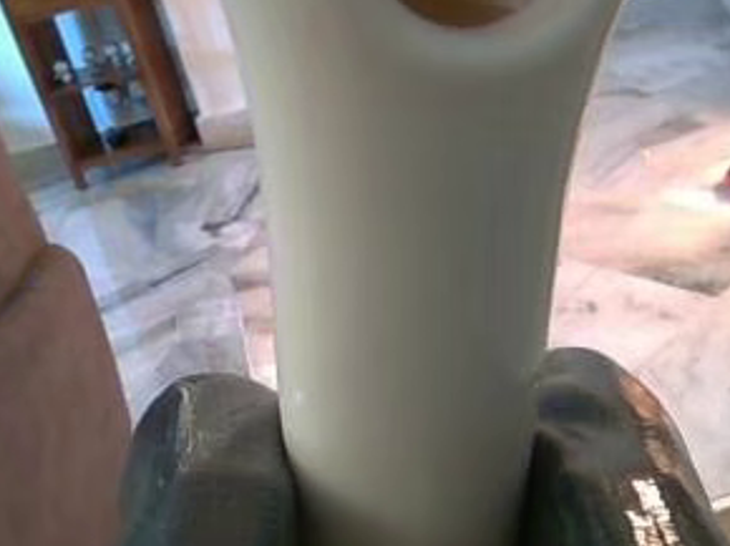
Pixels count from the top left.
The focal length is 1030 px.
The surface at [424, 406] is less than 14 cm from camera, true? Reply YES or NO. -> YES
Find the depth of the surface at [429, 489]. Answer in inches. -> The depth is 3.0 in.
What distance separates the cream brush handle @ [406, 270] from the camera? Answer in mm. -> 69 mm.
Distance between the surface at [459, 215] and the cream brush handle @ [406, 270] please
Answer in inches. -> Roughly 0.2 in.
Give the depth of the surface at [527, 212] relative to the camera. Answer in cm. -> I'd estimate 7.2 cm.
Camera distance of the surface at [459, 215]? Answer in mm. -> The camera is 68 mm from the surface at [459, 215].
